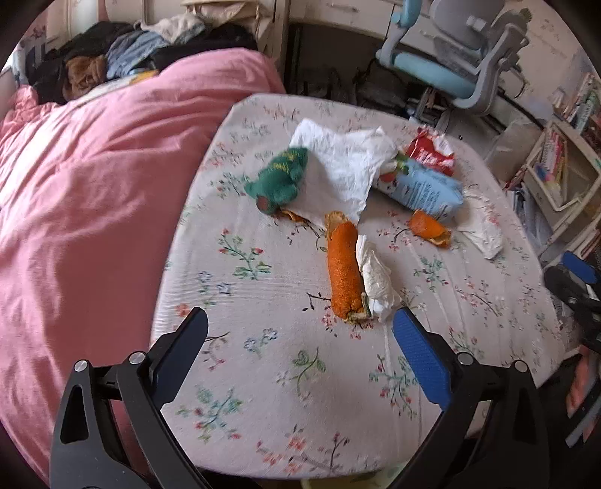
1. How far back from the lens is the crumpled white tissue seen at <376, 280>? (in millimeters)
The crumpled white tissue seen at <376, 280> lies at roughly 150 mm from the camera.
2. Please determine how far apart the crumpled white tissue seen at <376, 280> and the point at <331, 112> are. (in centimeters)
In the real scene, the crumpled white tissue seen at <376, 280> and the point at <331, 112> are separated by 30.0 cm, point to point.
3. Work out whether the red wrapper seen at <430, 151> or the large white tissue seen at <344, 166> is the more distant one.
Of the red wrapper seen at <430, 151> and the large white tissue seen at <344, 166>, the one sitting further away is the red wrapper.
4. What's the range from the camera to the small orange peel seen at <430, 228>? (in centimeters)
The small orange peel seen at <430, 228> is at a depth of 20.3 cm.
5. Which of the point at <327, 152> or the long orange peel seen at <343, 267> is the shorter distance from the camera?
Between the point at <327, 152> and the long orange peel seen at <343, 267>, the one closer to the camera is the long orange peel seen at <343, 267>.
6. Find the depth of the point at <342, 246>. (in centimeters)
The point at <342, 246> appears at a camera distance of 16.8 cm.
